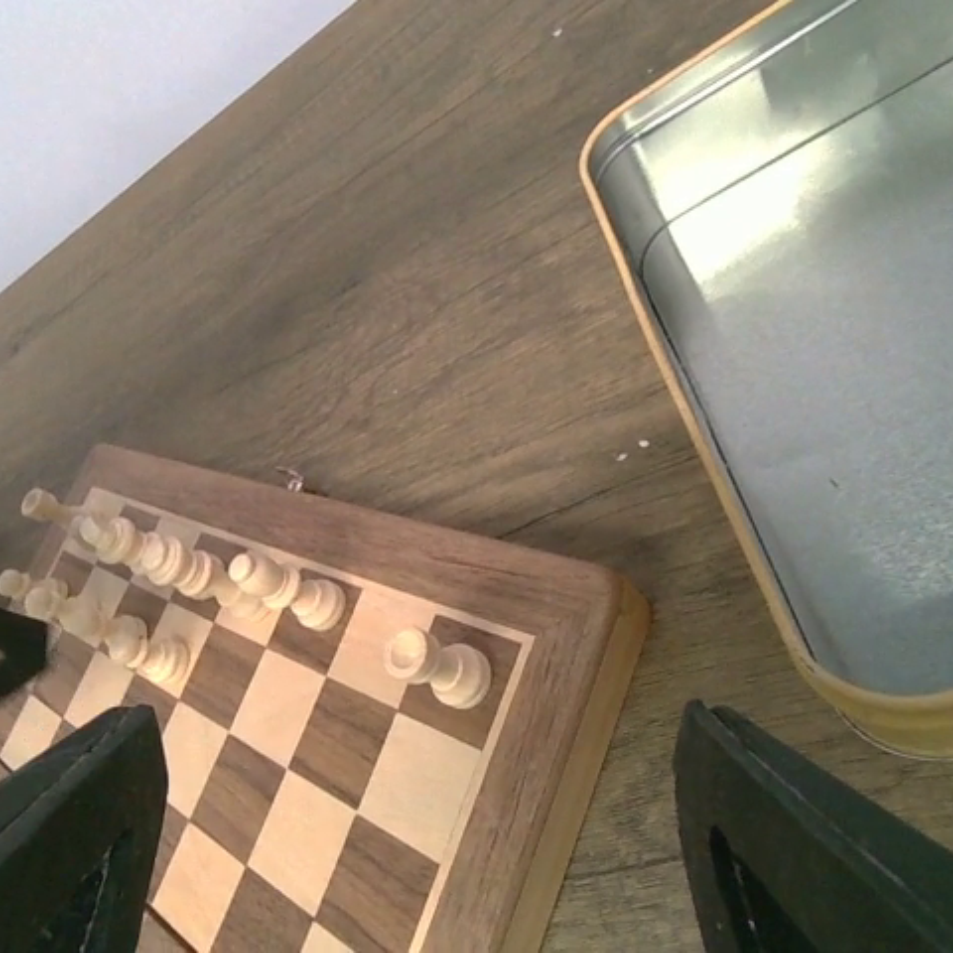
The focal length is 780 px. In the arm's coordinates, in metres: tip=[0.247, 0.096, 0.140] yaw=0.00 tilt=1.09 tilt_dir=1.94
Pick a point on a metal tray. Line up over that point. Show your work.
Metal tray: pixel (816, 199)
Where the gripper would land: (717, 845)
Error right in the picture ≈ 0.067 m
Error up in the picture ≈ 0.179 m
Picture right, in the arm's axes = (cos(yaw), sin(yaw)) = (cos(0.00), sin(0.00)) = (1.000, 0.000)
Picture up, in the arm's axes = (-sin(yaw), cos(yaw)) = (0.000, 1.000)
Move = error right × picture right + error up × picture up = 0.067 × (1.000, 0.000) + 0.179 × (0.000, 1.000) = (0.067, 0.179) m
Target = tip + move = (0.247, 0.096) + (0.067, 0.179) = (0.314, 0.275) m
Length of the move = √(0.067² + 0.179²) = 0.191 m
Lined up already (within 0.02 m)? 0.191 ≥ 0.02, so no
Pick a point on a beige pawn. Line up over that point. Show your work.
Beige pawn: pixel (261, 576)
Where the gripper would land: (717, 845)
Error right in the picture ≈ -0.100 m
Error up in the picture ≈ 0.070 m
Picture right, in the arm's axes = (cos(yaw), sin(yaw)) = (cos(0.00), sin(0.00)) = (1.000, 0.000)
Picture up, in the arm's axes = (-sin(yaw), cos(yaw)) = (0.000, 1.000)
Move = error right × picture right + error up × picture up = -0.100 × (1.000, 0.000) + 0.070 × (0.000, 1.000) = (-0.100, 0.070) m
Target = tip + move = (0.247, 0.096) + (-0.100, 0.070) = (0.147, 0.166) m
Length of the move = √((-0.100)² + 0.070²) = 0.122 m
Lined up already (within 0.02 m)? 0.122 ≥ 0.02, so no
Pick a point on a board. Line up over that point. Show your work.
Board: pixel (350, 813)
Where the gripper would land: (717, 845)
Error right in the picture ≈ -0.093 m
Error up in the picture ≈ 0.010 m
Picture right, in the arm's axes = (cos(yaw), sin(yaw)) = (cos(0.00), sin(0.00)) = (1.000, 0.000)
Picture up, in the arm's axes = (-sin(yaw), cos(yaw)) = (0.000, 1.000)
Move = error right × picture right + error up × picture up = -0.093 × (1.000, 0.000) + 0.010 × (0.000, 1.000) = (-0.093, 0.010) m
Target = tip + move = (0.247, 0.096) + (-0.093, 0.010) = (0.154, 0.106) m
Length of the move = √((-0.093)² + 0.010²) = 0.094 m
Lined up already (within 0.02 m)? 0.094 ≥ 0.02, so no
